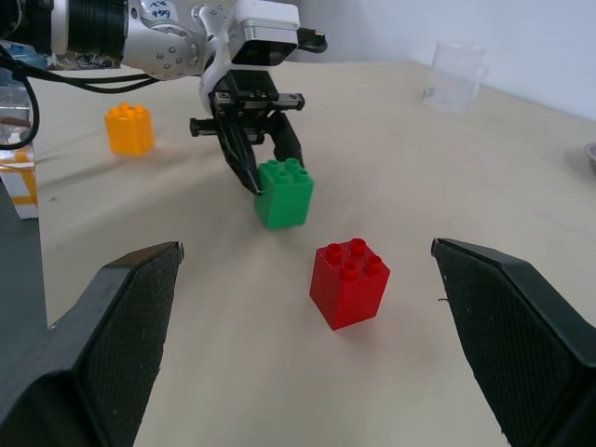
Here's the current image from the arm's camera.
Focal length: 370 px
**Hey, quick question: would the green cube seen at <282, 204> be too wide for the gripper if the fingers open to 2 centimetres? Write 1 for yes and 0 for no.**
1

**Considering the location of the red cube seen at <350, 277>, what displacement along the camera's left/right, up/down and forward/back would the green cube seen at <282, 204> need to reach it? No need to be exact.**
Right: 4 centimetres, down: 4 centimetres, back: 8 centimetres

